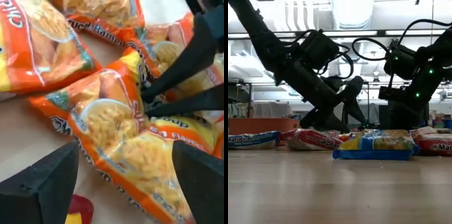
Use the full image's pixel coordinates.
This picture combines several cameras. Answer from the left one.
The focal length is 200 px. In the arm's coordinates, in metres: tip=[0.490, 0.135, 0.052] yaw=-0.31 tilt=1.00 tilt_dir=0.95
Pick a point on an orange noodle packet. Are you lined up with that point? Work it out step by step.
Orange noodle packet: pixel (119, 134)
Where the gripper would land, going straight down: (103, 166)
Error right in the picture ≈ 0.008 m
Error up in the picture ≈ 0.021 m
Picture right, in the arm's axes = (cos(yaw), sin(yaw)) = (cos(-0.31), sin(-0.31)) = (0.952, -0.305)
Picture up, in the arm's axes = (-sin(yaw), cos(yaw)) = (0.305, 0.952)
Move = error right · picture right + error up · picture up = 0.008 · (0.952, -0.305) + 0.021 · (0.305, 0.952) = (0.014, 0.018) m
Target = tip + move = (0.490, 0.135) + (0.014, 0.018) = (0.504, 0.153) m
Length of the move = √(0.014² + 0.018²) = 0.023 m
Lined up (within 0.02 m)? 0.023 ≥ 0.02, so no
